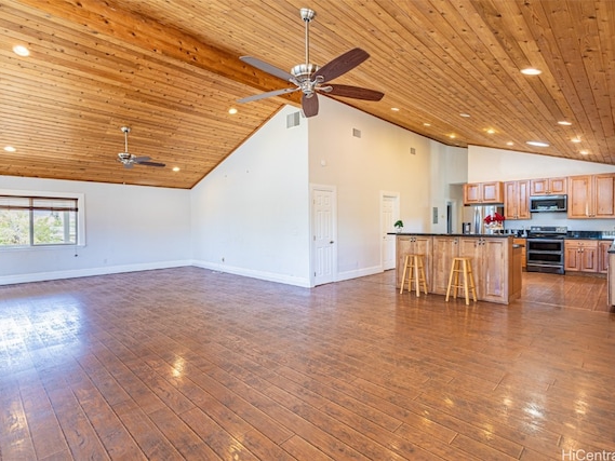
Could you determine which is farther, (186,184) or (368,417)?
(186,184)

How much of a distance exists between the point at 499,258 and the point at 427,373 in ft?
10.5

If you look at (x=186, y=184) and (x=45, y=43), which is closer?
(x=45, y=43)

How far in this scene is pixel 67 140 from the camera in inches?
267

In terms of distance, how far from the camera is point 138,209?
9.72 metres

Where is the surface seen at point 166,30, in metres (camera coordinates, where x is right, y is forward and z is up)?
(-1.88, 4.61, 2.68)

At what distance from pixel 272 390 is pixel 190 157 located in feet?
23.4

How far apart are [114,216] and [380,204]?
7076 mm

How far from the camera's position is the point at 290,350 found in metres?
3.59

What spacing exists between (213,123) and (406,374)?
20.6 feet

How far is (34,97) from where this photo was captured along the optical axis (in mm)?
5353

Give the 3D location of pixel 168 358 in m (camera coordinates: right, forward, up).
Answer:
(-1.38, 3.41, -1.27)

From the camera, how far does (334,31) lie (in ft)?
11.3

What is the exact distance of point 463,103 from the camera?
474 cm

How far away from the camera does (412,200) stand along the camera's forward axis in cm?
979

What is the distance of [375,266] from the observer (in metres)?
8.46

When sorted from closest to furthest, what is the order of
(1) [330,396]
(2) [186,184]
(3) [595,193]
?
(1) [330,396]
(3) [595,193]
(2) [186,184]

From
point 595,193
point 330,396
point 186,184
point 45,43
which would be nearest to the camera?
point 330,396

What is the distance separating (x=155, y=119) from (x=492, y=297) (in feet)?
22.1

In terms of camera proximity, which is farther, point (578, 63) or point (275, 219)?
point (275, 219)

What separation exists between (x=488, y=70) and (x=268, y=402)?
3.55 metres

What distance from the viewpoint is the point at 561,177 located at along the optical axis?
811cm

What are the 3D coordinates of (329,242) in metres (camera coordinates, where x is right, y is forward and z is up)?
(0.45, 7.27, -0.25)
